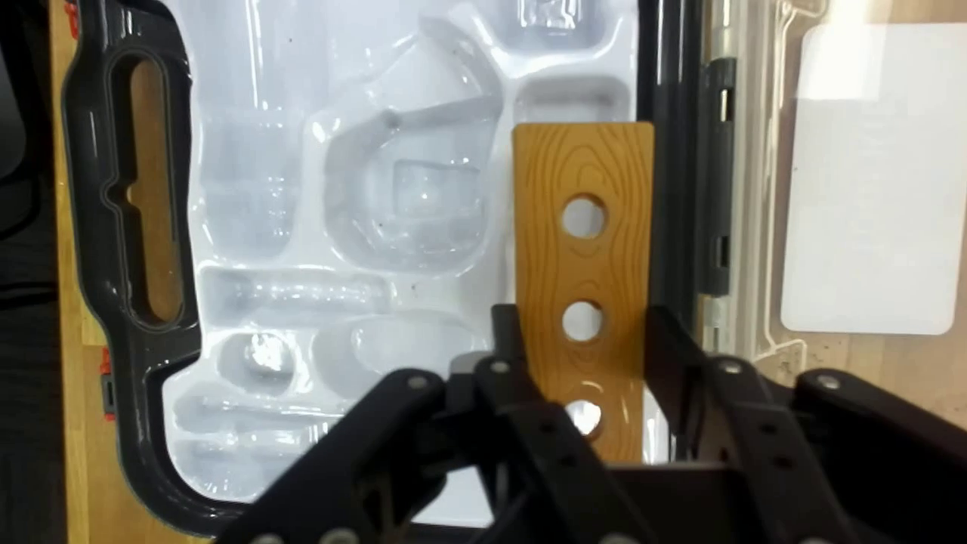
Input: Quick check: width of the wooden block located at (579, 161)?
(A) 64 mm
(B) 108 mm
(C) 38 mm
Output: (C)
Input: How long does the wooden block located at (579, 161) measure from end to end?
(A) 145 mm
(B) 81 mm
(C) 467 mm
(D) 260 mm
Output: (B)
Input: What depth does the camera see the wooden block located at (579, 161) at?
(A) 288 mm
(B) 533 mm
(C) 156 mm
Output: (C)
